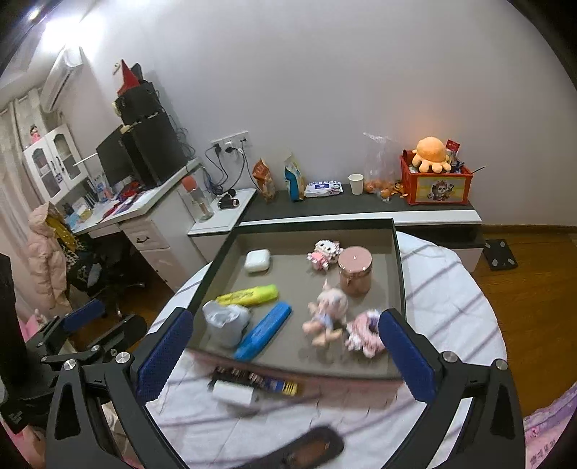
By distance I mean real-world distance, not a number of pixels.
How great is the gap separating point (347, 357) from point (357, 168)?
103.2 centimetres

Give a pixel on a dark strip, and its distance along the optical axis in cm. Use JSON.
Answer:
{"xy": [258, 380], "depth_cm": 21.1}

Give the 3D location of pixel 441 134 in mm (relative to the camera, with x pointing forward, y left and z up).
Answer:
(788, -775, 556)

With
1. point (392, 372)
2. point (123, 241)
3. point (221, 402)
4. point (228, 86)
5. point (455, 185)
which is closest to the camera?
point (392, 372)

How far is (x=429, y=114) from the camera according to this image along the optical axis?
745 millimetres

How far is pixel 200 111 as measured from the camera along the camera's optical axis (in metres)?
1.02

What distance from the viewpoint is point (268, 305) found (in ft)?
1.06

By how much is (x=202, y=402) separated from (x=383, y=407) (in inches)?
8.84

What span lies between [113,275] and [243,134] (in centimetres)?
133.3

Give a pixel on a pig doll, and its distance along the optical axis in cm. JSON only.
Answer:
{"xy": [326, 312], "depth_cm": 24.6}

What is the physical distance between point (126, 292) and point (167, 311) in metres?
1.79

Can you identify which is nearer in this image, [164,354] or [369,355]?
[164,354]

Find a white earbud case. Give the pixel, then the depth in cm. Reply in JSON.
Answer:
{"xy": [257, 260], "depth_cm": 37.3}

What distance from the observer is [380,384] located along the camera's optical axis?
169 millimetres

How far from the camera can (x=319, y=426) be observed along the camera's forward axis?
18.2 cm

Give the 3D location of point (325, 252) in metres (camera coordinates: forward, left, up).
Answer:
(0.336, -0.063, -0.008)

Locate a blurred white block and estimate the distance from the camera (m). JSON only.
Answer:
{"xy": [234, 393], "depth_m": 0.204}

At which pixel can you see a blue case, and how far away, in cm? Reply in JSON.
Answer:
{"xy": [263, 335], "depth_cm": 27.3}

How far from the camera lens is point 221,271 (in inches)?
14.39

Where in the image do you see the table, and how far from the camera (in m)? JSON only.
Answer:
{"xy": [450, 299], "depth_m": 0.238}

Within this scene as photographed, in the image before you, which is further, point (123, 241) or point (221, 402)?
point (123, 241)

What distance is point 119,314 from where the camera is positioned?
4.387 ft

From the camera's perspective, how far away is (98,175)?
1.50 meters
